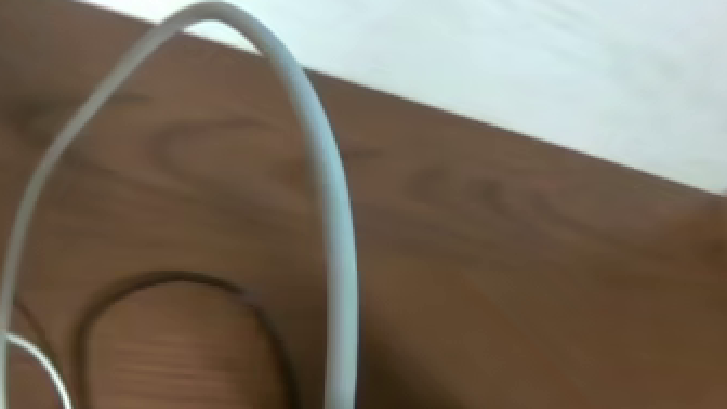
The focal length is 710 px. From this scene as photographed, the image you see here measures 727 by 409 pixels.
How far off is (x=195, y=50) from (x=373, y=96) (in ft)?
0.567

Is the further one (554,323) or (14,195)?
(554,323)

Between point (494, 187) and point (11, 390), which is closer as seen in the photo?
point (11, 390)

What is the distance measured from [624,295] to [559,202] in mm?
123

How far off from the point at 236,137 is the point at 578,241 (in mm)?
398

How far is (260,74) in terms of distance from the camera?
0.573 meters

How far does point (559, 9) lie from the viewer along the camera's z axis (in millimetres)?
582

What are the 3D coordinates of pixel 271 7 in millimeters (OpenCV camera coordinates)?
(-69, -146, 529)

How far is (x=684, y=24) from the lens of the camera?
62.5 centimetres

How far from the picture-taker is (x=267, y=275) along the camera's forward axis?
0.500 meters

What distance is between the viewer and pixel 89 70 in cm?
47.9

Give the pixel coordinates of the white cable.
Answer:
(334, 245)

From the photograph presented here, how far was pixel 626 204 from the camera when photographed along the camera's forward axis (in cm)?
83.7

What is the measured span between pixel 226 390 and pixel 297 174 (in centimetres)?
18.3

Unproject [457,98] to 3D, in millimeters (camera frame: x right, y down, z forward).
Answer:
(88, -100, 682)

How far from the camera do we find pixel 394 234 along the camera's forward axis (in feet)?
1.944

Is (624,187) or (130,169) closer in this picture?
(130,169)

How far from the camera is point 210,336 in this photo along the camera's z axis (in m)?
0.455
